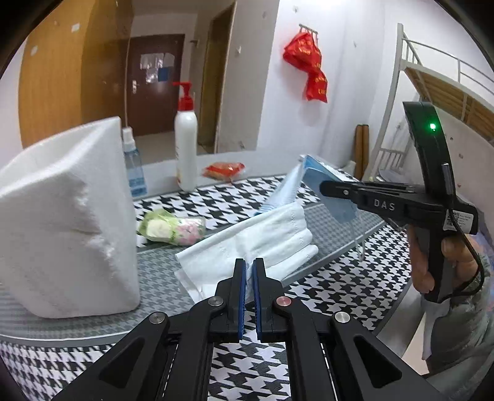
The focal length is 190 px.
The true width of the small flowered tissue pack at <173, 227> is 3.7 cm.
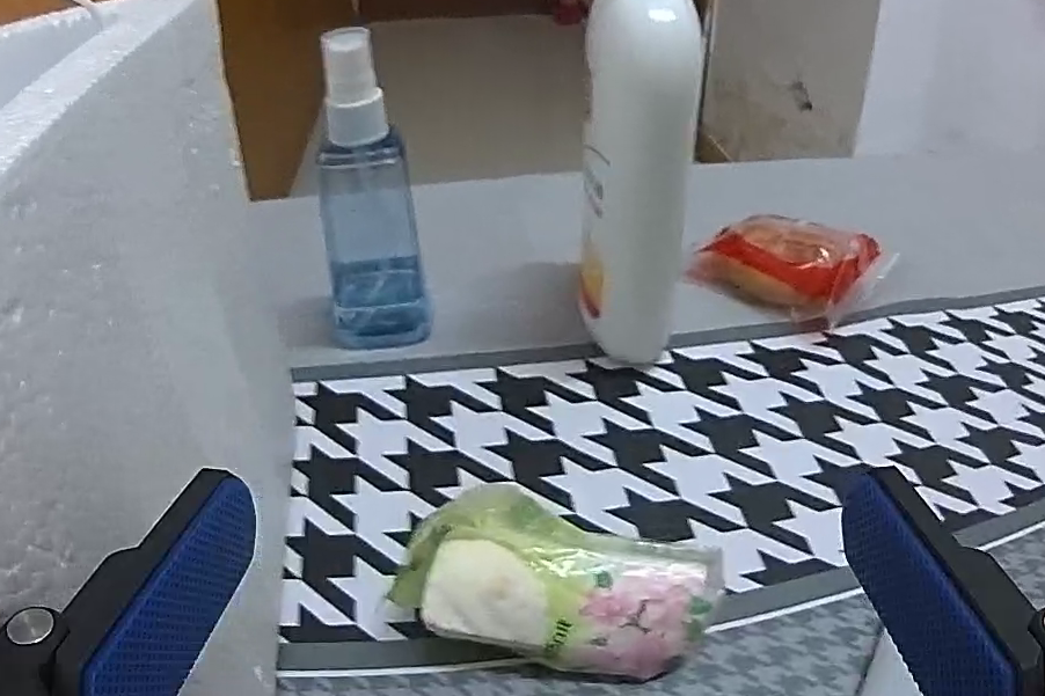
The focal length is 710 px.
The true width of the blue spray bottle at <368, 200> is 3.5 cm.
